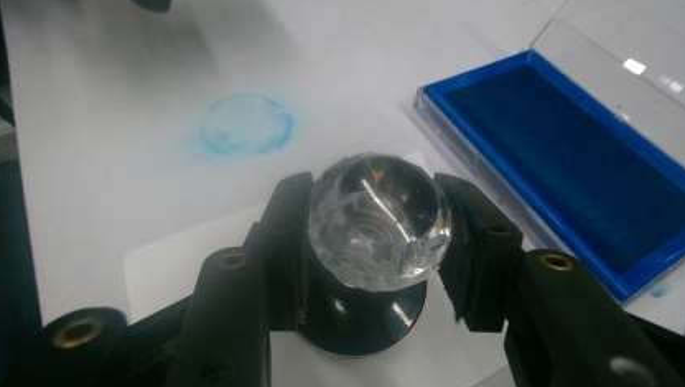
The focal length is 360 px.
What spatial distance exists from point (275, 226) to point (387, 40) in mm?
204

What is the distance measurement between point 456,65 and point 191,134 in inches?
6.67

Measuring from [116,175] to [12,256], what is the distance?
0.057m

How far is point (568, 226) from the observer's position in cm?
15.4

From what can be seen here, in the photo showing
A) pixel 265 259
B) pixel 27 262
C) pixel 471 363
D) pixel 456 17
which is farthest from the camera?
pixel 456 17

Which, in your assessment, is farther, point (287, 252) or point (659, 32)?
point (659, 32)

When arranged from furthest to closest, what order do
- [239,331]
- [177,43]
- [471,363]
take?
[177,43] → [471,363] → [239,331]

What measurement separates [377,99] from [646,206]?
14.2cm

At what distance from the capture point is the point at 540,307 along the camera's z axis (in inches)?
2.39

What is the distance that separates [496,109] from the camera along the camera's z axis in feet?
0.630

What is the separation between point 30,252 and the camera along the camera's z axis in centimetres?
16.1

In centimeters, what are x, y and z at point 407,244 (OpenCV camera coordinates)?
(1.5, 1.2, 8.1)

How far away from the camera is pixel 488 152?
17.5 centimetres

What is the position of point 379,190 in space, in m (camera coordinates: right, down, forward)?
(0.009, -0.001, 0.086)

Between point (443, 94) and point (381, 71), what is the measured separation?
1.93 inches

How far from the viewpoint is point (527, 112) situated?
192 mm

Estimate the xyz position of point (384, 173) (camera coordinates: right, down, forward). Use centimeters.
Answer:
(1.0, -0.5, 8.8)

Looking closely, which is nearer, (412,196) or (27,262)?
(412,196)

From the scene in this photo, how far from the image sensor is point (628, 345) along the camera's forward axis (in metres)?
0.051

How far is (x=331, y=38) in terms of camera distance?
23.9 centimetres

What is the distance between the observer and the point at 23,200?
17.7 centimetres

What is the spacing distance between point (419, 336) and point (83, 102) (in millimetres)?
210

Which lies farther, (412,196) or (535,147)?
(535,147)
